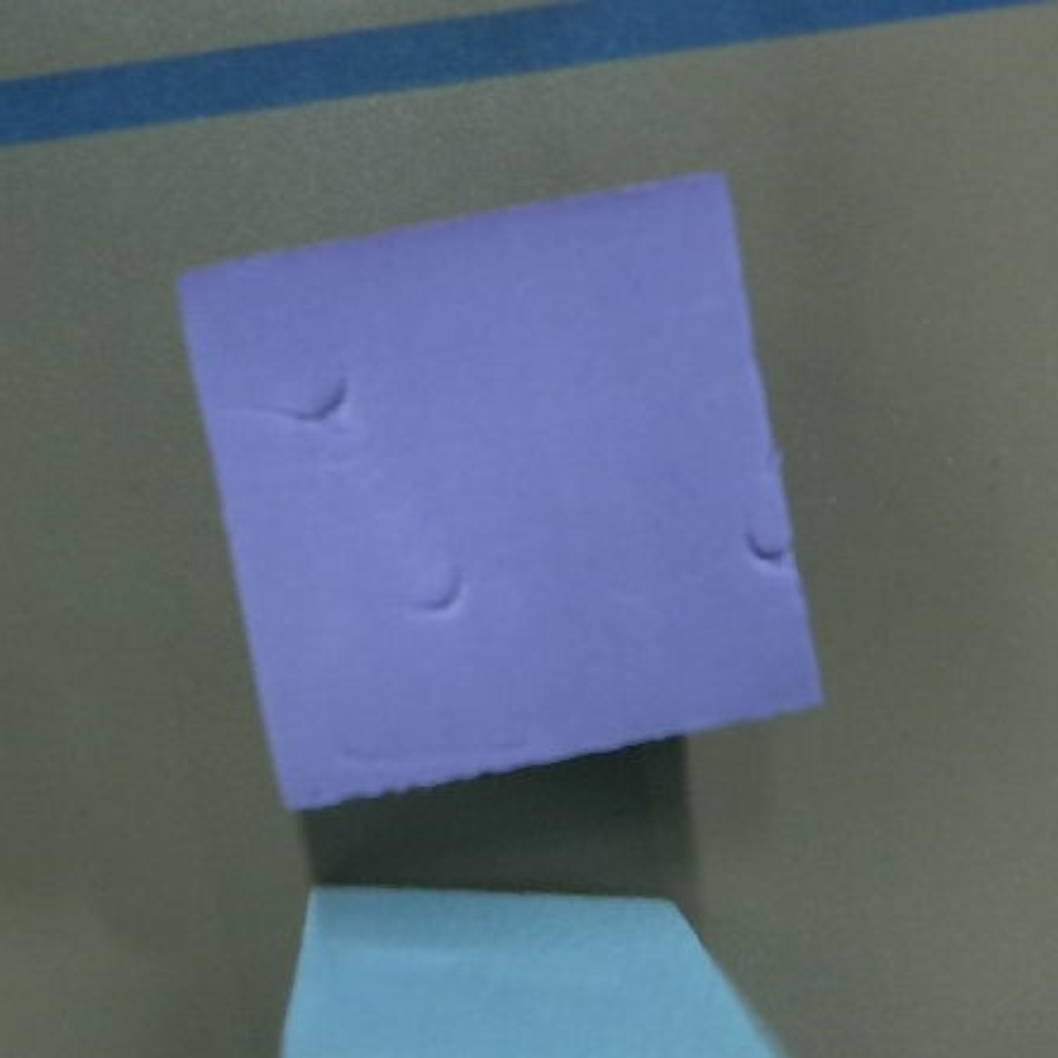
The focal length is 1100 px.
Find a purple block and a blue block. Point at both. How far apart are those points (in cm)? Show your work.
Purple block: at (499, 470), depth: about 12.0 cm
Blue block: at (456, 1018), depth: about 13.4 cm
Difference across the image: about 6.6 cm
Depth difference = 13.4 - 12.0 = 1.4 cm
Straight-line distance = sqrt(difference across the image^2 + depth difference^2) = sqrt(6.6^2 + 1.4^2) = 6.7 cm
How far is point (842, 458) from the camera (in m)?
0.181
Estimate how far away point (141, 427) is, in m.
0.178
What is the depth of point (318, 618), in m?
0.120
